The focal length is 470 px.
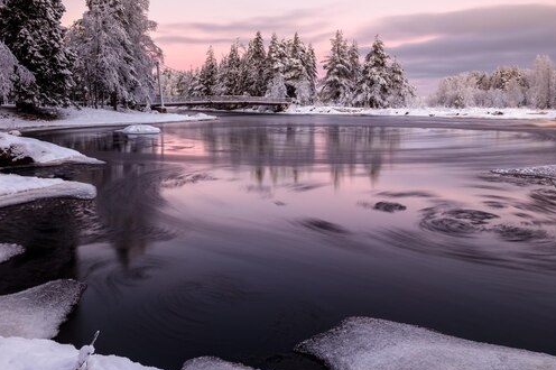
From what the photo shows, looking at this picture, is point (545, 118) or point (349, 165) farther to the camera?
point (545, 118)

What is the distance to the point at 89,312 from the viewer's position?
5.61 m

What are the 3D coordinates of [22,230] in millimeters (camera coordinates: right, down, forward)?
(-4845, 861, 8878)

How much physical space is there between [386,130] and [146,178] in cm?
2919

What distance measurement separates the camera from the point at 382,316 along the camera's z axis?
5638 mm

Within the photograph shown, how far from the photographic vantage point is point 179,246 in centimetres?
834

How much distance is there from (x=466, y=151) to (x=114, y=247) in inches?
839

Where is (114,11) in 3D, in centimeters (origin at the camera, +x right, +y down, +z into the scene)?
(-1578, -1676, 4489)

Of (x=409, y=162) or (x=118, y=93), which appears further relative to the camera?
(x=118, y=93)

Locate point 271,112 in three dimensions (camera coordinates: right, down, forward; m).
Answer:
(-1.03, -12.02, 77.44)

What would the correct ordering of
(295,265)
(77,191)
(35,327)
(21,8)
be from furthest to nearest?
(21,8) → (77,191) → (295,265) → (35,327)

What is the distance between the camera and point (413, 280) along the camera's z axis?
6.77 metres

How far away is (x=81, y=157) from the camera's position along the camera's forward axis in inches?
755

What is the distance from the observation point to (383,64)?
257ft

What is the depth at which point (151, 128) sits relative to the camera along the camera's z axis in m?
34.7

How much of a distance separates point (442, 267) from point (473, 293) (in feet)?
3.04

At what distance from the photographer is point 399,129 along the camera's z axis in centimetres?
4273

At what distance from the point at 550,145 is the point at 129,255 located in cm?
2746

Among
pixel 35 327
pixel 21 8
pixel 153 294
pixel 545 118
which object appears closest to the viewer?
pixel 35 327

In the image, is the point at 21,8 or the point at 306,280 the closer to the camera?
the point at 306,280

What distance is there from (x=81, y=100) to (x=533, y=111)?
65766mm

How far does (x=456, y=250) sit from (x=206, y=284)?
14.2 feet

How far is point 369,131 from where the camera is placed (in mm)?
39203
